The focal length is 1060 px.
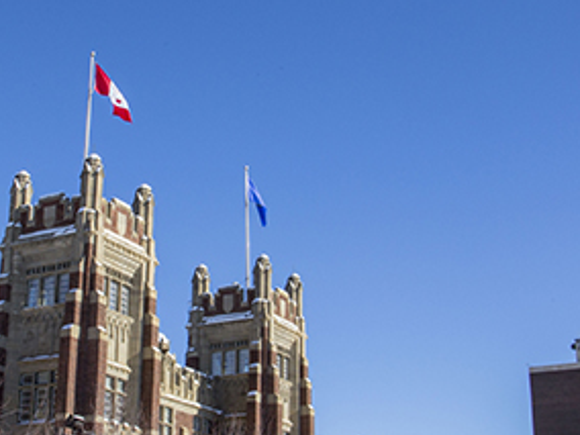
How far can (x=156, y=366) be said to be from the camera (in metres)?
51.6

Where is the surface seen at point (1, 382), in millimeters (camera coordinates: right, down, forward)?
(-13481, 7734, 48221)

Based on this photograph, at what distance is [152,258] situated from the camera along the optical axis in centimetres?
5396

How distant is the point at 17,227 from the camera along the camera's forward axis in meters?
52.2

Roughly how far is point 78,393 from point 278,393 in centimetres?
1861

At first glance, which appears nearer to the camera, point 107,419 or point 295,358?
point 107,419

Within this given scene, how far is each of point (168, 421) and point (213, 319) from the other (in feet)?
36.9

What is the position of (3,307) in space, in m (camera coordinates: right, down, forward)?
(-13.97, 4.38, 50.39)

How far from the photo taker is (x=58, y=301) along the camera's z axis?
49727mm

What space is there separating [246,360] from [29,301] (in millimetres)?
17628

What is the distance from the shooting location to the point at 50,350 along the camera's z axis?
48709 mm

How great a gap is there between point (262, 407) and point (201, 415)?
3.95 metres

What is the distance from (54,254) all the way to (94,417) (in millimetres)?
8783

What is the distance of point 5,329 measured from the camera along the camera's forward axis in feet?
164

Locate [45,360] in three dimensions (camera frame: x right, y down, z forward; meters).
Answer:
(-11.34, 6.66, 48.25)

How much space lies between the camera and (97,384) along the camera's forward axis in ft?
154

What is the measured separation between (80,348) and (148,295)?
19.9 ft

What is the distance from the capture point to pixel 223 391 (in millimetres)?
63613

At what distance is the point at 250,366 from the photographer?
63.7 metres

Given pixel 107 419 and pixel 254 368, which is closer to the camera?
pixel 107 419
